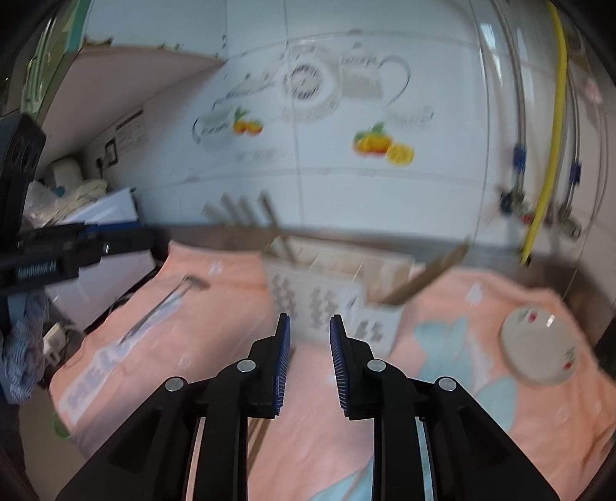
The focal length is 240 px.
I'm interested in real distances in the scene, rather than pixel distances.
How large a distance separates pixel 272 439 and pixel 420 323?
0.293 m

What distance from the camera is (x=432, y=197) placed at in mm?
345

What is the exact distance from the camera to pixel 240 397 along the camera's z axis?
61 mm

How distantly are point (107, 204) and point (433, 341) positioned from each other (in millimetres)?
720

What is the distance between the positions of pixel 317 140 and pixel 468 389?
44.9cm

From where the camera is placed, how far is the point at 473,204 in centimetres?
32.2

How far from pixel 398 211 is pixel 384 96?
0.195 m

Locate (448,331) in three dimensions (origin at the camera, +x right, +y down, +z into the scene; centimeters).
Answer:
(23.9, 11.7, 33.7)

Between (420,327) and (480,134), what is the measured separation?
1.103ft

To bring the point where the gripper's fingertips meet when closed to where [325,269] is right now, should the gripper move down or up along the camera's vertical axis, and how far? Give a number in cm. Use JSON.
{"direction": "up", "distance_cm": 2.6}

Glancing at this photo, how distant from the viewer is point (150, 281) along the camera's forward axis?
1.643 ft

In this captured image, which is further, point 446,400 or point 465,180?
point 465,180

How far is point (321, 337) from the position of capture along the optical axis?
0.326m

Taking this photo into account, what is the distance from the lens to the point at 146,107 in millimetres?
398

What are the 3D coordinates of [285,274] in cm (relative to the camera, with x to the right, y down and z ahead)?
(-2.7, 1.6, 29.6)

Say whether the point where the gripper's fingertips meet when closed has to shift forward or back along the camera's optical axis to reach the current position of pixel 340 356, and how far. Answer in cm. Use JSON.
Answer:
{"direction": "back", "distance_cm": 4.1}

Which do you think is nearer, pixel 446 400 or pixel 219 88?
pixel 446 400

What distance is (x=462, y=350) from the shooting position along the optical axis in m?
0.298

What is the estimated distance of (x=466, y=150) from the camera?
0.283 metres

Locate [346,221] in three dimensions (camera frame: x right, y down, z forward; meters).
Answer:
(0.071, -0.073, 0.420)

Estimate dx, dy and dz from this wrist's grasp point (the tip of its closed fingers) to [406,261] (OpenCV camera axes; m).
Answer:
(0.120, -0.037, 0.144)

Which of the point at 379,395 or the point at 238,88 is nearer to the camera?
the point at 379,395

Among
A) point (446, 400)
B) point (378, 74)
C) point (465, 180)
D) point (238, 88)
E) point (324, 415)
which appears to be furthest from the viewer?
point (238, 88)

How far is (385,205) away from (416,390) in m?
0.359

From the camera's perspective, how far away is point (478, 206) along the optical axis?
320 mm

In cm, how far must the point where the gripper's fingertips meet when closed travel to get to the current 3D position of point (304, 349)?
23.4

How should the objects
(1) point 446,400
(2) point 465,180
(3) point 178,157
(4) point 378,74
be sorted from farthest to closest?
1. (3) point 178,157
2. (2) point 465,180
3. (4) point 378,74
4. (1) point 446,400
